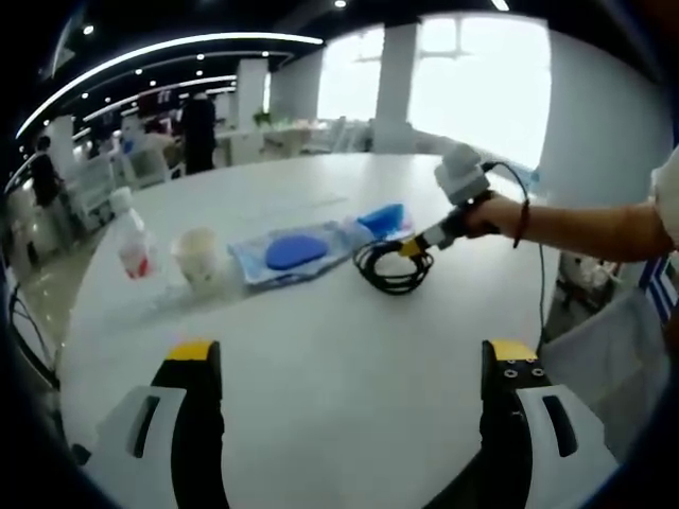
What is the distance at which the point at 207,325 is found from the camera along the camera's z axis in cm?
23.5

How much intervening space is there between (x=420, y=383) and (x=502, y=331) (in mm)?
161

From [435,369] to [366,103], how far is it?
3.729 meters

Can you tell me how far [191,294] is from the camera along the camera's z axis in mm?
270

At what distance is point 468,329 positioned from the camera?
0.874 ft

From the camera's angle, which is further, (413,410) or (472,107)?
(472,107)

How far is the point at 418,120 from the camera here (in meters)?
2.422

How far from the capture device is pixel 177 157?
70.60 inches

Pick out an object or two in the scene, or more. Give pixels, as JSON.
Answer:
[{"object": "cable", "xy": [389, 267]}]

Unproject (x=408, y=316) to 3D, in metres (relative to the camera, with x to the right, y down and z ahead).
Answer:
(0.080, 0.090, 0.285)

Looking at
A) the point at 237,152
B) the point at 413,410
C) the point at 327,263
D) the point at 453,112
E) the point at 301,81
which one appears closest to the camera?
the point at 413,410

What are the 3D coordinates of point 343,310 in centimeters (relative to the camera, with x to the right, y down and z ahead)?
(-0.7, 8.0, 28.7)

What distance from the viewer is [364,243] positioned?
40.4cm

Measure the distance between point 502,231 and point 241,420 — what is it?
0.368 metres

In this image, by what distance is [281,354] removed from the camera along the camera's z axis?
0.727 feet

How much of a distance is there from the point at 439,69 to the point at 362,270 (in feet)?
9.337

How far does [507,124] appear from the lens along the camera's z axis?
5.167ft

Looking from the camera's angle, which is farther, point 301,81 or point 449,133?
point 301,81
